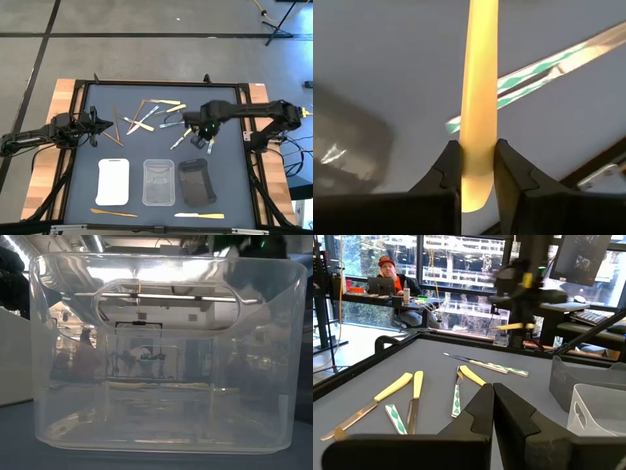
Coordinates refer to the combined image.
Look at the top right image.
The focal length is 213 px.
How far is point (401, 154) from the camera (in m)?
0.28
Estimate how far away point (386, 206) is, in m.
0.04
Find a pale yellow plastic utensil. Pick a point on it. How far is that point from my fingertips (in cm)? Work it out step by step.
Where the fingertips would meet: pixel (478, 153), depth ≈ 10.9 cm
Pale yellow plastic utensil: pixel (480, 98), depth ≈ 9.3 cm
Ahead = object depth - fingertip depth = 9.3 - 10.9 = -1.6 cm
Right of the fingertips ≈ -0.1 cm
Down from the fingertips ≈ -2.7 cm
Distance = sqrt(ahead^2 + right^2 + down^2) = sqrt((-1.6)^2 + (-0.1)^2 + (-2.7)^2) = 3.1 cm
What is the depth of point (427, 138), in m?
0.28
